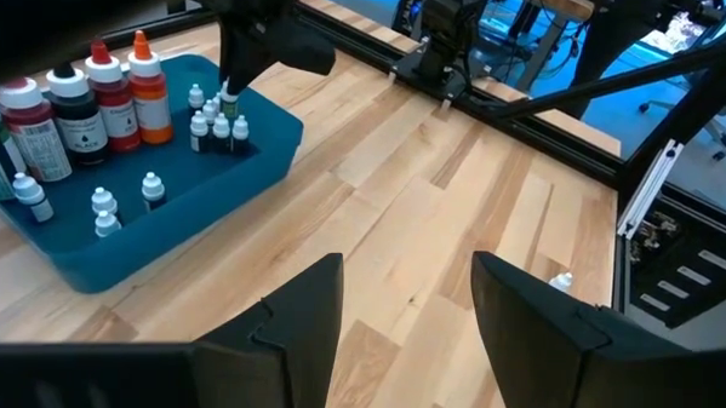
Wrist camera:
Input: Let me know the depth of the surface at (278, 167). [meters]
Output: Around 0.430 meters.
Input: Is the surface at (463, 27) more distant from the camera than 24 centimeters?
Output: Yes.
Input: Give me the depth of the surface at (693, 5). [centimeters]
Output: Around 141.0 centimeters.
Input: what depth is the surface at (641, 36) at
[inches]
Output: Around 64.1 inches.
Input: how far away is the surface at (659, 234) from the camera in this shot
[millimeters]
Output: Around 617 millimeters.
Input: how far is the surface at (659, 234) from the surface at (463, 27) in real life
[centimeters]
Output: Around 45.9 centimeters.
